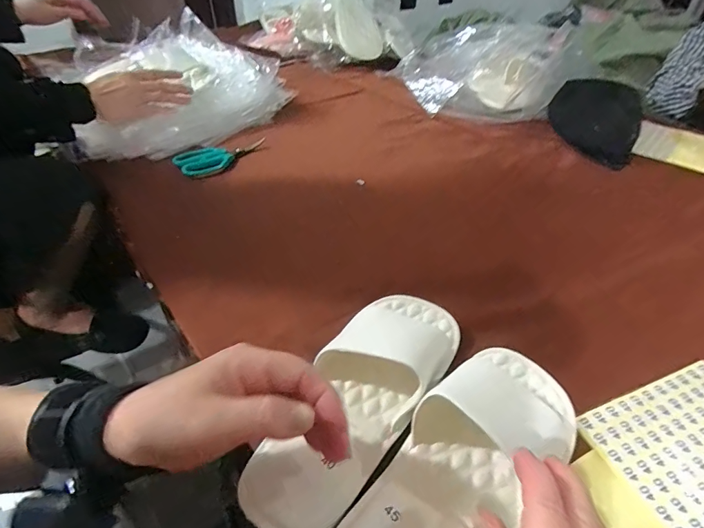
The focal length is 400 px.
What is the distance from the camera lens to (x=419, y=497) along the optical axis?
0.877 ft

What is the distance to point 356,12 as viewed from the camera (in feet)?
3.50

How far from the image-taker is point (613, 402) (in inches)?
13.32

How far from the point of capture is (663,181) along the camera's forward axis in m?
0.63

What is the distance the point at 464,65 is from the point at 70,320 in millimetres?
966

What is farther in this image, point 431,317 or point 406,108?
point 406,108

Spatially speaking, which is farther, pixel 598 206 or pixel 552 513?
pixel 598 206

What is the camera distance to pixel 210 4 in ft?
7.46

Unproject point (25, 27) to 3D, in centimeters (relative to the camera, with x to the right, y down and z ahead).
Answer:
(-72.8, -52.5, 91.3)

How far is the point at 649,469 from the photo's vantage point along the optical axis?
11.68 inches

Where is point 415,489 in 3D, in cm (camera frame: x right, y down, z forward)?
(4.3, 15.3, 27.1)

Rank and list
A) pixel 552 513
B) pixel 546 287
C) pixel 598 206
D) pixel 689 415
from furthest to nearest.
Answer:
pixel 598 206
pixel 546 287
pixel 689 415
pixel 552 513

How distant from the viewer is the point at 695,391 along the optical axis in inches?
13.60

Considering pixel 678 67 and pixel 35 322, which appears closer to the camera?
pixel 35 322

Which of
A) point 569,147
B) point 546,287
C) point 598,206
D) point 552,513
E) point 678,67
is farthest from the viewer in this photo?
point 678,67

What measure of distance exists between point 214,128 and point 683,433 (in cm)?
77.6

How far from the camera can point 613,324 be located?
41.6cm

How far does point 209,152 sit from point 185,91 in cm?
19.2

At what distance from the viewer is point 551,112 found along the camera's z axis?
2.502 feet

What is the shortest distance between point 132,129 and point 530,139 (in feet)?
2.28

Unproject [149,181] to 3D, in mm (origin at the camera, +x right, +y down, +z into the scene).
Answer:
(-321, -130, 645)

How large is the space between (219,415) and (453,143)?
64.5 cm

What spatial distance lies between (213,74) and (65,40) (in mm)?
416
